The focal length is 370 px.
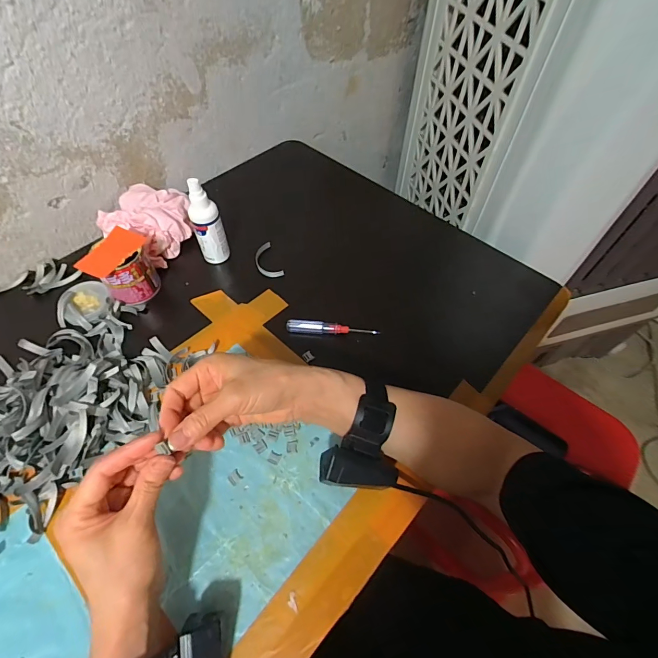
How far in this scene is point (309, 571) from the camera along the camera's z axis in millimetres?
341

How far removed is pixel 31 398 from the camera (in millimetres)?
381

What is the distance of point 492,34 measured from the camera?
586 millimetres

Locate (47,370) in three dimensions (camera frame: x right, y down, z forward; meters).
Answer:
(-0.330, 0.049, 0.432)

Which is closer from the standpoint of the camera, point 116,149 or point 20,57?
point 20,57

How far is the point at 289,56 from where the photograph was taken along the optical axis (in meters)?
0.657

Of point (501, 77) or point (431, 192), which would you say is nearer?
point (501, 77)

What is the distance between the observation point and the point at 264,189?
2.407 feet

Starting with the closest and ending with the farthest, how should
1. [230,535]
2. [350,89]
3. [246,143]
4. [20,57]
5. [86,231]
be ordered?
[230,535] → [20,57] → [86,231] → [246,143] → [350,89]

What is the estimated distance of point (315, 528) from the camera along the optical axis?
0.362 m

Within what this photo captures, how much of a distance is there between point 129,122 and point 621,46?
2.112ft

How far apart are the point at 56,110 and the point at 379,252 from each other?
53.2cm

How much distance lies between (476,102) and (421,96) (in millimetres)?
215

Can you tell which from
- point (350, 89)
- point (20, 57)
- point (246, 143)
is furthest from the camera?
point (350, 89)

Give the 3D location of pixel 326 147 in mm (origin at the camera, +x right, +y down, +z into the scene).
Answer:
(-5, -420, 855)

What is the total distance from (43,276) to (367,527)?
557mm

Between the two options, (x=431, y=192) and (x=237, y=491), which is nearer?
(x=237, y=491)

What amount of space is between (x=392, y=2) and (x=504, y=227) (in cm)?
52.6

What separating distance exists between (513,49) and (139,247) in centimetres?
61.3

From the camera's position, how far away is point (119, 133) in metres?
0.526

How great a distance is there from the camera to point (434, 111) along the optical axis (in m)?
0.791

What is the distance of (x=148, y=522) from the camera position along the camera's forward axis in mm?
275

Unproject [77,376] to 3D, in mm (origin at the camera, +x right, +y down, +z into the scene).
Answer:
(-279, 53, 410)
